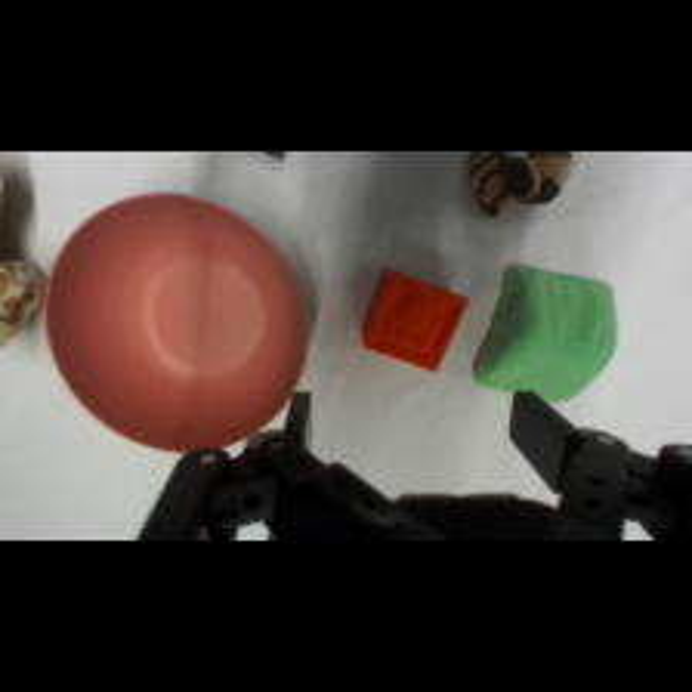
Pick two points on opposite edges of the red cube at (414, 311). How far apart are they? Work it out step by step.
Physical size ≈ 5.7 cm
Opposite edges: (395, 360), (426, 282)
Apparent size = √((426 - 395)² + (360 - 282)²) = 84 px
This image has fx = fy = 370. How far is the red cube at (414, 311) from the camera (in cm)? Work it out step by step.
Depth = focal length · physical size / apparent size = 370 · 5.7 / 84 = 25.1 cm
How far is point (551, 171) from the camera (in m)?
0.227
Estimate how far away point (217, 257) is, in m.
0.289
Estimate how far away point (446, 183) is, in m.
0.279
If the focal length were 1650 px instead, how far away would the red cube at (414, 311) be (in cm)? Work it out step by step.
Depth = focal length · physical size / apparent size = 1650 · 5.7 / 84 = 112.0 cm
